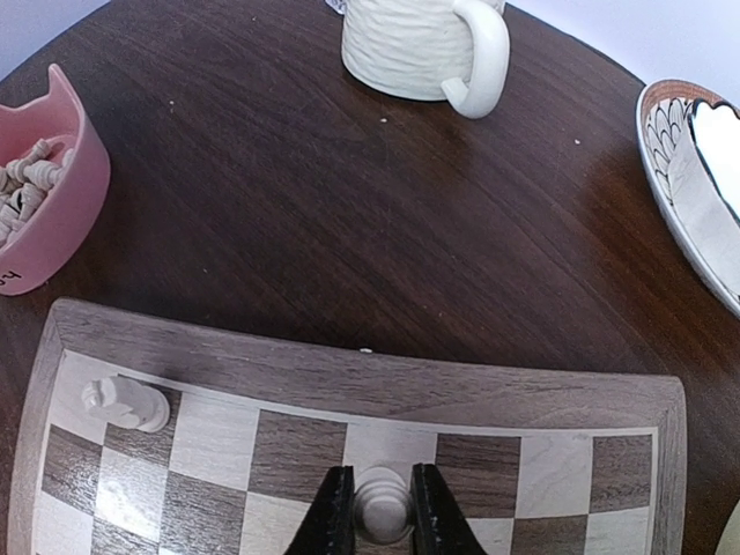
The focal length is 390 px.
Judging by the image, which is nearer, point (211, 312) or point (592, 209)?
point (211, 312)

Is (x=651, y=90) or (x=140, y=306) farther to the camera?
(x=651, y=90)

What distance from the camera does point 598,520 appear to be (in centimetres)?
11.0

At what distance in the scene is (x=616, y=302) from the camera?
17.3 cm

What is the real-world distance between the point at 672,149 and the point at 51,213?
376 mm

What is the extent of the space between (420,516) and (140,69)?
1.091 feet

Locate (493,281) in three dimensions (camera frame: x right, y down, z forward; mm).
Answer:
(54, 3, 176)

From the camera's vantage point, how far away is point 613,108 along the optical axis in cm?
23.8

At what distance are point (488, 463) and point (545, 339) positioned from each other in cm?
6.8

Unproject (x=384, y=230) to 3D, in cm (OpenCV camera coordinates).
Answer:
(0.4, -2.1, 18.5)

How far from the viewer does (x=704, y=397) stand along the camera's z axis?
6.00 inches

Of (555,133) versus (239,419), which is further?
(555,133)

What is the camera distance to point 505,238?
0.19 m

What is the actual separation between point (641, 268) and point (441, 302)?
119 mm

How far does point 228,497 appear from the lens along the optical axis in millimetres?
112

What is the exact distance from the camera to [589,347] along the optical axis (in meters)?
0.16

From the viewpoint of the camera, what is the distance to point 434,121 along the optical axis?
0.22 meters

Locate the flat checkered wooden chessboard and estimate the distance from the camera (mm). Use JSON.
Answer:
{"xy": [346, 372], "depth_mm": 133}

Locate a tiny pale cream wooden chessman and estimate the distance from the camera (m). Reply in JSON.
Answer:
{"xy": [380, 500], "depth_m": 0.075}
